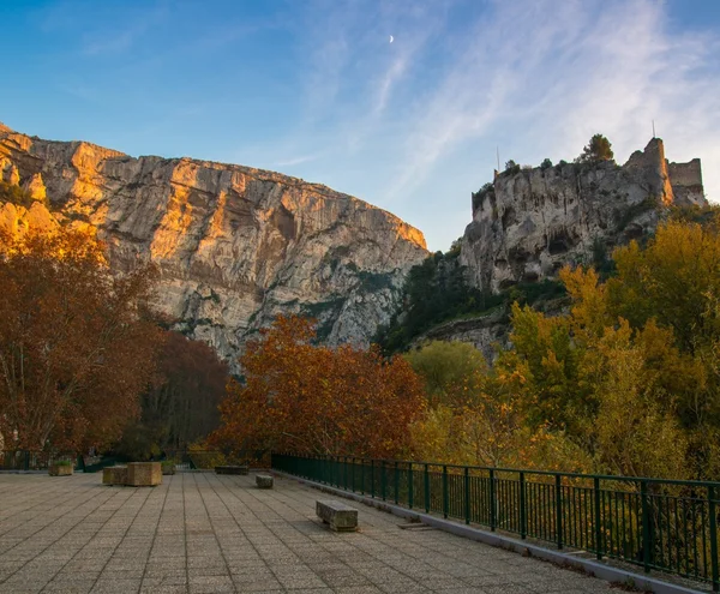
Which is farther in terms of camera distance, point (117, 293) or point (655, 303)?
point (117, 293)

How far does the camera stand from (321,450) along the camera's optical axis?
26.5 meters

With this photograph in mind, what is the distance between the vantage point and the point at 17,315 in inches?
1137

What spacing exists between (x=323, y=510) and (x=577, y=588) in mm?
5568

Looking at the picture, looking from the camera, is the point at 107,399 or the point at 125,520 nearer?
the point at 125,520

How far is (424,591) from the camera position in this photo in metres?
6.20

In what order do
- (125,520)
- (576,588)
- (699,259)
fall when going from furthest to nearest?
(699,259)
(125,520)
(576,588)

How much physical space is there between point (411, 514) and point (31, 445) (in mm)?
24610

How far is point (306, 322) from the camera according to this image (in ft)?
92.3

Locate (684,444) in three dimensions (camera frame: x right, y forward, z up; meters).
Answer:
(10.20, 19.22, -4.64)

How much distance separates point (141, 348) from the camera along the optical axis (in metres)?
32.3

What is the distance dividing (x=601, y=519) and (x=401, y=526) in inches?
168

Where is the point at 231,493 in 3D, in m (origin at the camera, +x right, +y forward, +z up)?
(-3.71, 17.59, -5.66)

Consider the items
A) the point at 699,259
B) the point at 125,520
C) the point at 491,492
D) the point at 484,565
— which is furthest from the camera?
the point at 699,259

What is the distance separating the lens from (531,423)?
25.1 metres

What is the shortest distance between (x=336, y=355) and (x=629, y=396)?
39.3 feet

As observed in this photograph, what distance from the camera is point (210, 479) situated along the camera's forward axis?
24.5m

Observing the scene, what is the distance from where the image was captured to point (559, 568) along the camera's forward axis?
7.22 m

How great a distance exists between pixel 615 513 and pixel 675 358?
18292 millimetres

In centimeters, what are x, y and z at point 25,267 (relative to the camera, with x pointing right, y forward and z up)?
(-1664, 3045, 149)

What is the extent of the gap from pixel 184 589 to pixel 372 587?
6.22 ft

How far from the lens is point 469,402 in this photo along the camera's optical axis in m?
18.8

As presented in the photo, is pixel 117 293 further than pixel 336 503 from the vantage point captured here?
Yes
